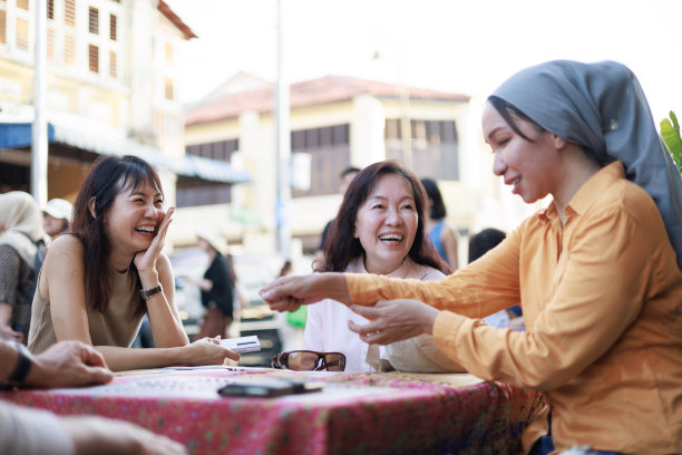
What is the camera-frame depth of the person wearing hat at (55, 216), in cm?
591.8
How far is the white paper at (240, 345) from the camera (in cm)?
272.5
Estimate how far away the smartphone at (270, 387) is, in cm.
146.7
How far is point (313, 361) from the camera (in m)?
2.598
